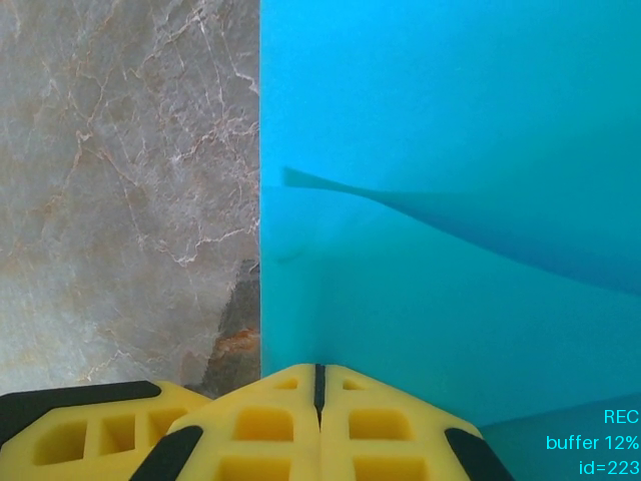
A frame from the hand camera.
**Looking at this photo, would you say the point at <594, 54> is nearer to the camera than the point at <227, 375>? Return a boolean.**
true

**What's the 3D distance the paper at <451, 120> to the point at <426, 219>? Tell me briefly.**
17 millimetres or so.

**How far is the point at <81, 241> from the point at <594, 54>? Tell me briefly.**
About 189 millimetres apart.

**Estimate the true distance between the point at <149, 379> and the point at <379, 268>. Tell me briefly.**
124 millimetres or so.

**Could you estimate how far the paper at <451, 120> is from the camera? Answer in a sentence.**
The paper at <451, 120> sits about 63 millimetres away.

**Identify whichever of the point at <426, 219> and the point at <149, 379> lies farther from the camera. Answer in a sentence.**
The point at <149, 379> sits farther back.

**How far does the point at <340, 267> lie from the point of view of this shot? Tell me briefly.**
Around 82 millimetres.

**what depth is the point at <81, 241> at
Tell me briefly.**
172 millimetres.

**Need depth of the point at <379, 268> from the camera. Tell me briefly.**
Somewhere near 76 millimetres.

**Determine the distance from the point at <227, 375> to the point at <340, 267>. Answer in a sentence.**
It comes to 63 millimetres.

